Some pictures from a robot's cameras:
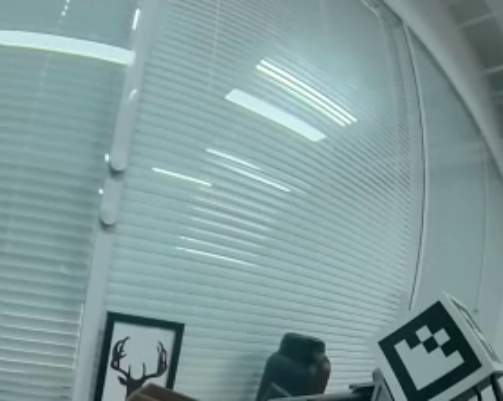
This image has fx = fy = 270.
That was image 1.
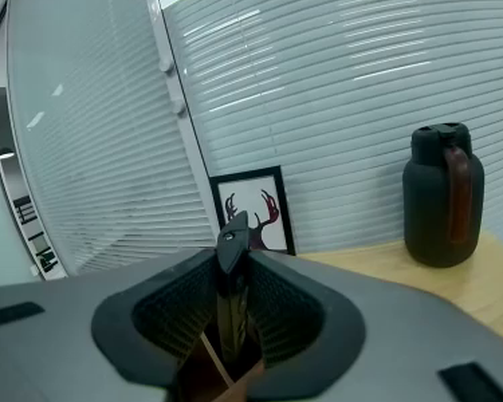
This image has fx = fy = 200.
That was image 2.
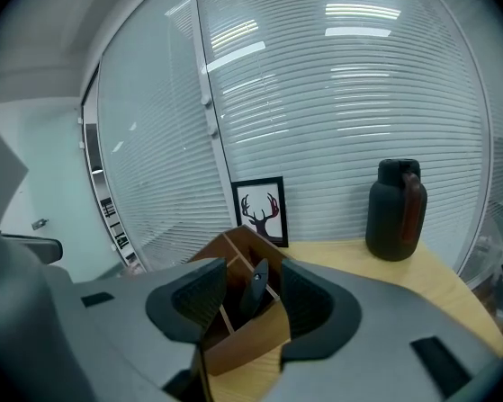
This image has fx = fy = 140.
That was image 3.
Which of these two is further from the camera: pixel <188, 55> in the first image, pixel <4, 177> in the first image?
Looks like pixel <188, 55> in the first image.
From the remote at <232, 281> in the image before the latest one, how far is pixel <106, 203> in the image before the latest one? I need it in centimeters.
Close to 68.6 cm.
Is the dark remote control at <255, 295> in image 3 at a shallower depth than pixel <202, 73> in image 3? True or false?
true
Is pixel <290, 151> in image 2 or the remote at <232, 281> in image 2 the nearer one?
The remote at <232, 281> in image 2, by the look of it.
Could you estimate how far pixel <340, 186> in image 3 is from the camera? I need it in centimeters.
The camera is 33.7 cm from pixel <340, 186> in image 3.
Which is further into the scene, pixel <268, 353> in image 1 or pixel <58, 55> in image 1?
Pixel <268, 353> in image 1 is more distant.
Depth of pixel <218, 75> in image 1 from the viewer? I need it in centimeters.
67.1 cm, roughly.
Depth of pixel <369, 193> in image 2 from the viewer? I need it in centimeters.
39.6 cm.
